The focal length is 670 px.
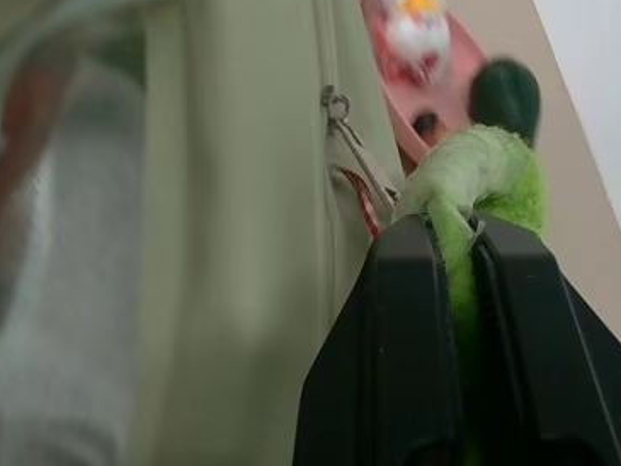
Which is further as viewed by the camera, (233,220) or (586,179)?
(586,179)

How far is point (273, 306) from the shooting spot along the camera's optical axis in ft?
0.364

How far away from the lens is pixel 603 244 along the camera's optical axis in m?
0.606

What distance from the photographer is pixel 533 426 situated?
0.060 meters

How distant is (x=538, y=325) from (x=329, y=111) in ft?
0.257

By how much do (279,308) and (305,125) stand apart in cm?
4.4

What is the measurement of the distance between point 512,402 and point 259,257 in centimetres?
6.1

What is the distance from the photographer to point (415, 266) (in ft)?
0.242

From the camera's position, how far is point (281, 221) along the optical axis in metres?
0.124

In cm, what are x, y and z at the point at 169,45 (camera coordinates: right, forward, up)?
(-3.0, 14.3, 4.0)

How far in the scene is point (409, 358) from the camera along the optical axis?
65 mm

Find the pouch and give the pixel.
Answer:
(223,186)

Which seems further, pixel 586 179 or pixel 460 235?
pixel 586 179

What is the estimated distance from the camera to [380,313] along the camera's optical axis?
69 millimetres

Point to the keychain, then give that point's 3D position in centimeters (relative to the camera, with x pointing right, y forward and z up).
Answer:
(485, 176), at (2.6, 9.8, 0.9)

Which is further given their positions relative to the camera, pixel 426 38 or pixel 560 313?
pixel 426 38

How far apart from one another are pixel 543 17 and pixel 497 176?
720mm

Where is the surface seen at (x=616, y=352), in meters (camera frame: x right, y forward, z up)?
(0.031, 0.066, -0.012)

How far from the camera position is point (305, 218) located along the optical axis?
5.01 inches
